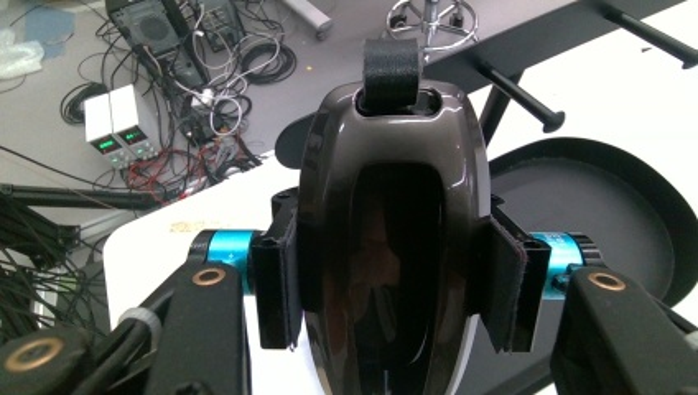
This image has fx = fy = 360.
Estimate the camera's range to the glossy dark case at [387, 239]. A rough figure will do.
81 mm

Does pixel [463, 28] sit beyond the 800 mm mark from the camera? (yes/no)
Yes

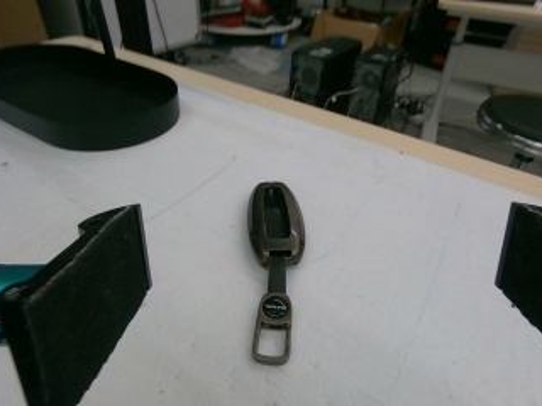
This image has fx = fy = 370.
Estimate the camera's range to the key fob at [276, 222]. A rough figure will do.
268 mm

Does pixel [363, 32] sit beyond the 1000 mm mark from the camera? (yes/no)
Yes

